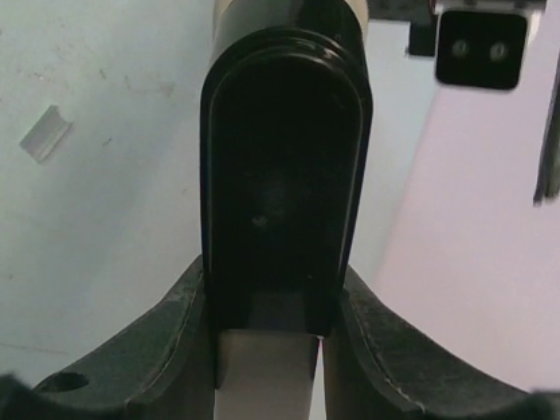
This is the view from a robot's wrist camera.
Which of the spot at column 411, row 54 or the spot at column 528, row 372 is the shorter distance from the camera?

The spot at column 411, row 54 sits closer.

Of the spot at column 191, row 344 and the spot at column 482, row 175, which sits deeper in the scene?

It's the spot at column 482, row 175.

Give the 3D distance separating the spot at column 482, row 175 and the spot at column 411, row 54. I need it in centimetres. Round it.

46 cm

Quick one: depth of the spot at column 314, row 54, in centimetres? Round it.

Maybe 8 cm.

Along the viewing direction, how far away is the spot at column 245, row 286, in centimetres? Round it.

It's about 11 cm away.

